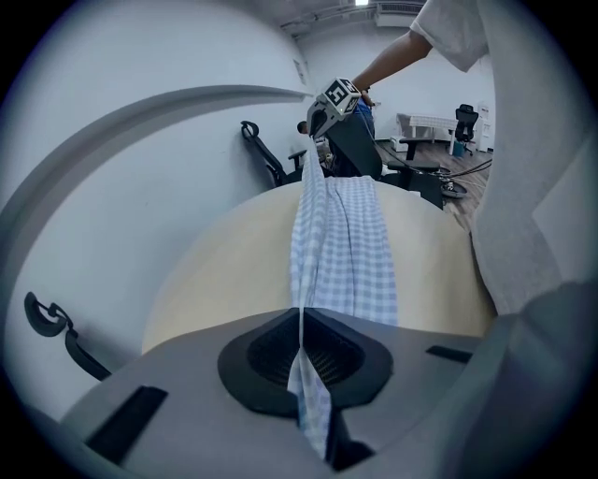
(1) How far away does point (370, 137) sit from the point where this was shot?
A) 892 mm
B) 1314 mm
Solution: A
(2) What depth would a depth sensor at the camera report for point (269, 246)?
A) 1548 mm
B) 3161 mm
C) 758 mm
D) 372 mm
Solution: D
(3) What's the distance between point (334, 117) and point (370, 137)?
A) 2386 mm
B) 487 mm
C) 827 mm
D) 1404 mm
Solution: C
(4) What's the distance from my viewpoint to point (331, 320)?
A) 136 mm
B) 86 mm
Solution: B
(5) Need depth of point (334, 117) from the camera.
A) 334 mm
B) 943 mm
C) 562 mm
Solution: A
(6) If I drew a straight line from point (331, 320) to point (337, 218), how long would it be?
A) 155 mm
B) 306 mm
Solution: B
(7) Which object, point (201, 192) or point (325, 116), has more distance to the camera?
A) point (201, 192)
B) point (325, 116)
Solution: A
